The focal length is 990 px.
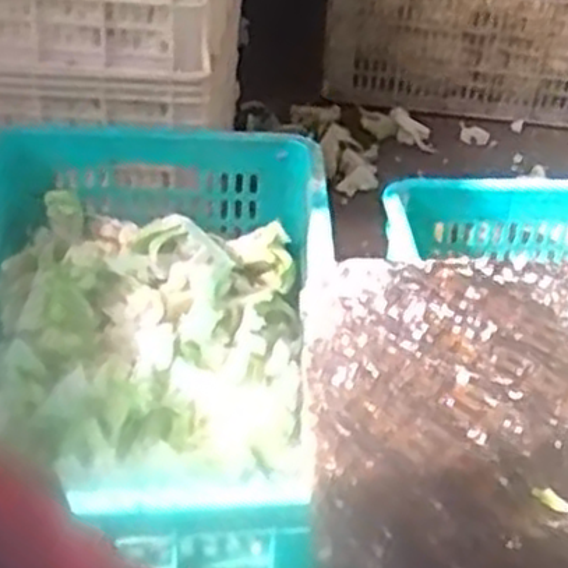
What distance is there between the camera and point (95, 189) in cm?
113.3

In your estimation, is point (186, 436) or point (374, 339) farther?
point (186, 436)

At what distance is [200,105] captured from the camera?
1.235m

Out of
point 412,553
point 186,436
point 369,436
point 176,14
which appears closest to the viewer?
point 412,553

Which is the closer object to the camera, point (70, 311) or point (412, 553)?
point (412, 553)

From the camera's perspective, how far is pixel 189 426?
1.006 metres

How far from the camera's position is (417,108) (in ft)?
5.820

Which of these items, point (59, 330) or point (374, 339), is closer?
point (374, 339)

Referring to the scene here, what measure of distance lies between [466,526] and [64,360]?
1.839 ft

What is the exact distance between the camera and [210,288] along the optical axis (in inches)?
42.15

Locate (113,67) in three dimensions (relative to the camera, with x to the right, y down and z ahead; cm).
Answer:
(-20.5, -26.2, 119.9)

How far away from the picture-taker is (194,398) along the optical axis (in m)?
1.003

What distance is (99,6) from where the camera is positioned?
3.836 feet

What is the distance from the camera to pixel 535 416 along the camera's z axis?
61.7 cm

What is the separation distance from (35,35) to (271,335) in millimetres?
465

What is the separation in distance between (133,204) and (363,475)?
64.1 cm

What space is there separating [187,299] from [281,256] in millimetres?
125

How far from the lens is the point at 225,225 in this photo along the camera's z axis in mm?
1155

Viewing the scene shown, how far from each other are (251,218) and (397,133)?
1.999 ft

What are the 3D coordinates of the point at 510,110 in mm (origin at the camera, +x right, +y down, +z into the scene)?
(402, -308, 1732)

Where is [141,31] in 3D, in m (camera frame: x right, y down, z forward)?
(-0.169, -0.301, 1.178)

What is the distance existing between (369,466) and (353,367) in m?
0.087

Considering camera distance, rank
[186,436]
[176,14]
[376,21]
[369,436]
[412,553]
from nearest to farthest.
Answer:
[412,553], [369,436], [186,436], [176,14], [376,21]
